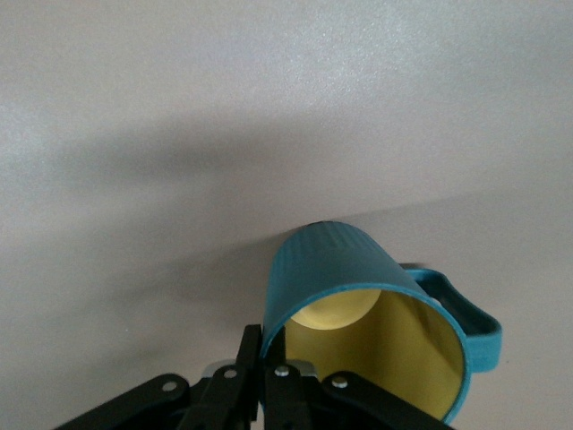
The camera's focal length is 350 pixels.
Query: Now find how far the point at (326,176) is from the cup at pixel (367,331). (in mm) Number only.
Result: 99
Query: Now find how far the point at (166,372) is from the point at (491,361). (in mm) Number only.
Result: 203
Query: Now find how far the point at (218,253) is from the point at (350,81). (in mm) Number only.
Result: 127
